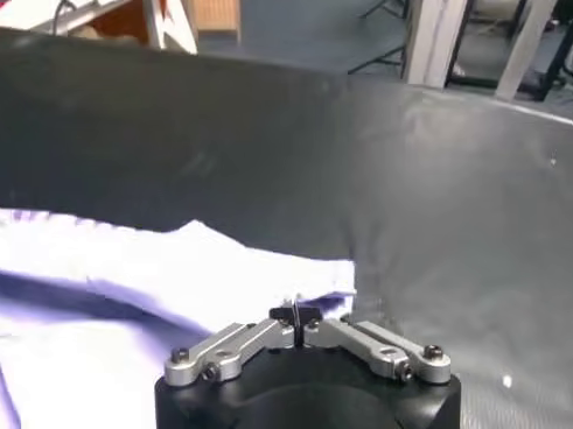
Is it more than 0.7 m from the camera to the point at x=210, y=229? nope
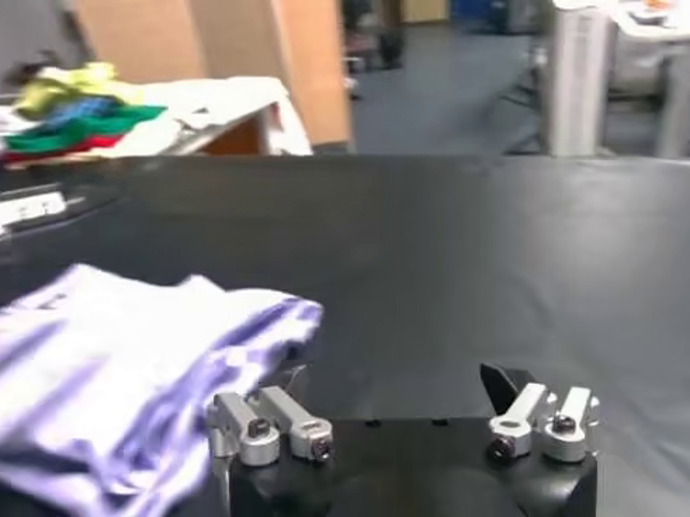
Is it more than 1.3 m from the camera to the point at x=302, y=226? nope
